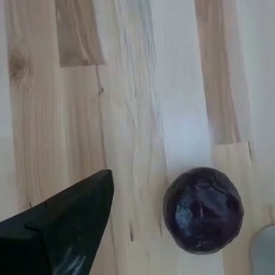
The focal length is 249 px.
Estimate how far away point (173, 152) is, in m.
0.23
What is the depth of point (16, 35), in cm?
22.2
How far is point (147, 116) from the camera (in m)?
0.23
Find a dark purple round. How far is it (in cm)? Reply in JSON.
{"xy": [203, 210], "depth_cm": 17.7}
